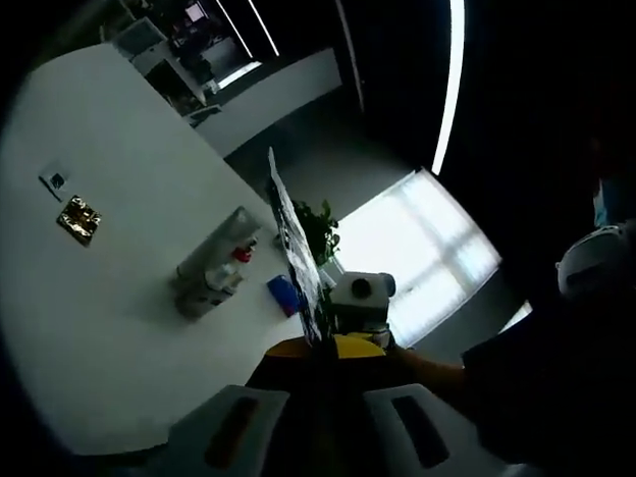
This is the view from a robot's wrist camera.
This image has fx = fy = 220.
What's the distance from my viewpoint to the point at (196, 391) in metres?
0.2 meters
So how far away from us is the point at (161, 243) in this picture in metres?
0.3 meters
How far is it from the point at (161, 243) over to the point at (460, 253) in metres?
2.9 meters
Camera distance of the point at (205, 335) in metres?
0.3 meters
Find the depth of the point at (414, 202). I need it in metres.
2.7 meters
From the point at (414, 197), how far is the point at (196, 391) in metres?
3.0 meters
If I drew a straight line from the point at (375, 256) to the point at (414, 202), how long would it be in metres?
0.9 meters
What is the distance between the camera and the point at (460, 253) in metres?
2.3 meters
